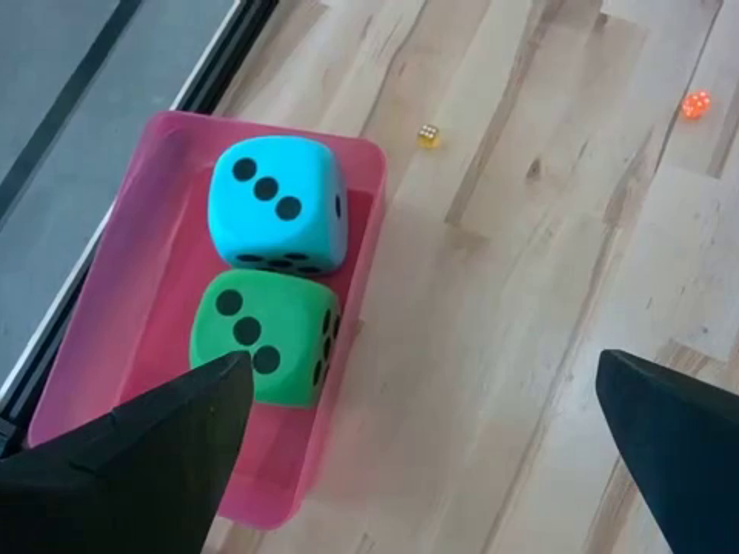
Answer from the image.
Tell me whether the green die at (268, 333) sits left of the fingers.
yes
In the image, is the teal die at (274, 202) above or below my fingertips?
The teal die at (274, 202) appears above the fingertips in the image.
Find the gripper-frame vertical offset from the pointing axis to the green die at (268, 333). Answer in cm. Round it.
Move 8 centimeters down.
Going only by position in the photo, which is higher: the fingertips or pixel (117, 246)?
In the photo, pixel (117, 246) appears higher than the fingertips.
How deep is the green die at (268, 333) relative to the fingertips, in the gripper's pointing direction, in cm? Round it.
Estimated 17 centimeters.
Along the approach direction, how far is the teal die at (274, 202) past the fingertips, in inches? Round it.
9 inches more.
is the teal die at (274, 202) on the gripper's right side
no
